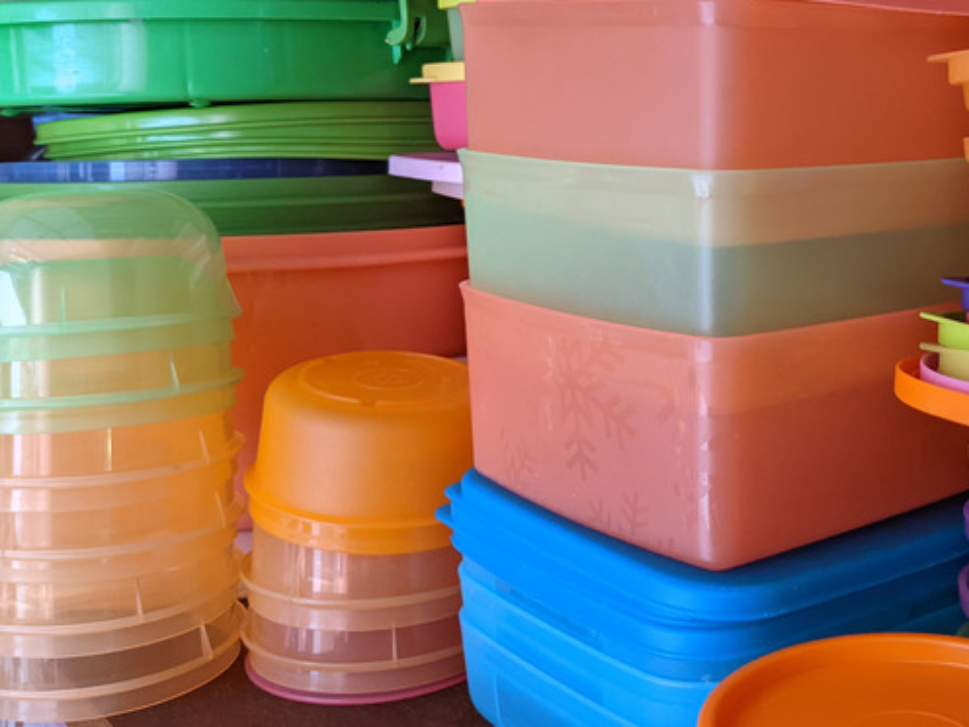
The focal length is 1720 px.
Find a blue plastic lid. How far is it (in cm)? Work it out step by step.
Pixel: (680, 585)
Edges: (462, 554), (958, 569)
Apparent size = √((958 − 462)² + (569 − 554)²) = 496 px
Real size ≈ 14.7 cm
Depth = focal length × real size / apparent size = 1720 × 14.7 / 496 = 51.0 cm
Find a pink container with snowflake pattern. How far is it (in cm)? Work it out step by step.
Pixel: (704, 430)
Edges: (473, 403), (966, 458)
Apparent size = √((966 − 473)² + (458 − 403)²) = 496 px
Real size ≈ 14.5 cm
Depth = focal length × real size / apparent size = 1720 × 14.5 / 496 = 50.3 cm
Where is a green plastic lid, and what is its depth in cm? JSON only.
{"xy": [274, 202], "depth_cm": 73.2}
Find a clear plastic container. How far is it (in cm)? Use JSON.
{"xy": [719, 241], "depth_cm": 47.1}
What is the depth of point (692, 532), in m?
0.488
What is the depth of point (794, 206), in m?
0.481
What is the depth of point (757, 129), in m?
0.472
